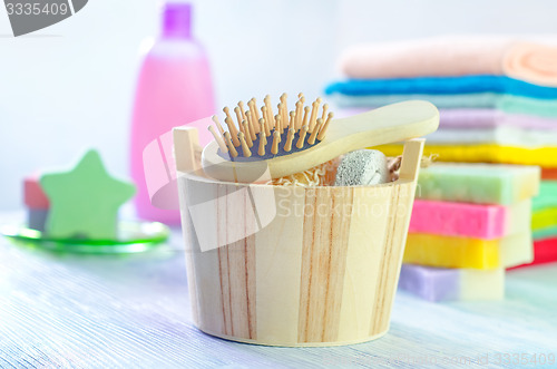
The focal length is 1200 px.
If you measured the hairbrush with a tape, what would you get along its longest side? It comes to about 0.152 metres.
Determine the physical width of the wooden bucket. About 0.136 metres.
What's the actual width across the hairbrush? Roughly 0.046 metres.
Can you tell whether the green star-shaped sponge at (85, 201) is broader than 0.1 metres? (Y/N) N.
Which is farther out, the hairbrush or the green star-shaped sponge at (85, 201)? The green star-shaped sponge is further away.
